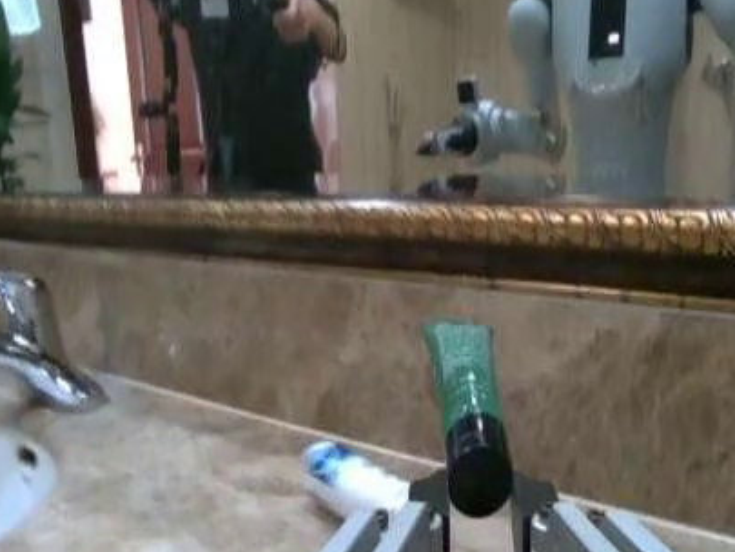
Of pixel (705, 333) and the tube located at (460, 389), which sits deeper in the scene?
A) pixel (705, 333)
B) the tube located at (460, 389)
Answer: A
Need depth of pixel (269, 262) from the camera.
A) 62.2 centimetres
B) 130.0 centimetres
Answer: A
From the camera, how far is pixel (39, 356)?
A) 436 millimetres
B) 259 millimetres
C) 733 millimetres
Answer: C
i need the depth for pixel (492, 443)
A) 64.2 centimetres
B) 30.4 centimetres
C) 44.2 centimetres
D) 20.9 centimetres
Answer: D
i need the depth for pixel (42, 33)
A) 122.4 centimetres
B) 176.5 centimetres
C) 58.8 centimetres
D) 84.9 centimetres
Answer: B
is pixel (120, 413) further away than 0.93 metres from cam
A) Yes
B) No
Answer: B
